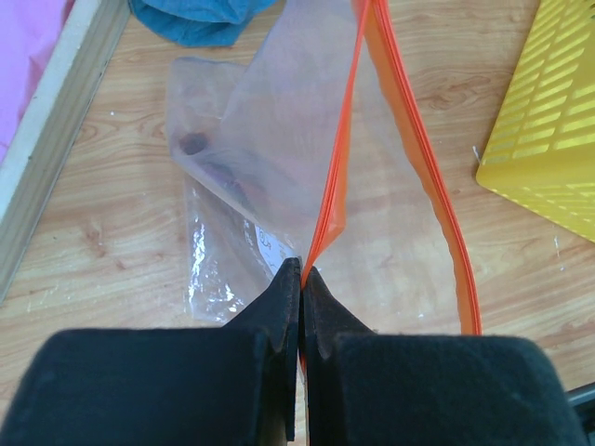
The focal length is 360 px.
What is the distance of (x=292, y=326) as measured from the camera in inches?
3.38

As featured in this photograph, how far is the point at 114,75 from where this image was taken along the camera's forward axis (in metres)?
0.327

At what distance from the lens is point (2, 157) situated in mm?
301

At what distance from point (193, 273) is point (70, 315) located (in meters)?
0.113

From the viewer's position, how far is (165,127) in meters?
0.335

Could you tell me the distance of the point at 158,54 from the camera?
0.334 m

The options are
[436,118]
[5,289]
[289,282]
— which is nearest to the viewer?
[289,282]

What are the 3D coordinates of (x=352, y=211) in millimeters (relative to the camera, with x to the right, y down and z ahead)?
(51, -15, 372)

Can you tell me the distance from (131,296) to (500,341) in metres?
0.349

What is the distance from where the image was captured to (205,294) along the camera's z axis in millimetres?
341

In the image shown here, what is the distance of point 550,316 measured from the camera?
1.379ft

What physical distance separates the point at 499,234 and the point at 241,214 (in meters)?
0.288

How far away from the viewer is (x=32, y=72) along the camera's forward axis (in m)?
0.303

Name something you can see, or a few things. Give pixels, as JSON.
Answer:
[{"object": "clear zip-top bag", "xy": [280, 139]}]

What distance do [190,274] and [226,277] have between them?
0.034 meters

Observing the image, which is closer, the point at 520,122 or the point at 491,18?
the point at 520,122

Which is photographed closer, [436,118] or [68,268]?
[68,268]

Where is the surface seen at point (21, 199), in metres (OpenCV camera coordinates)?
(-0.219, -0.021, 0.279)
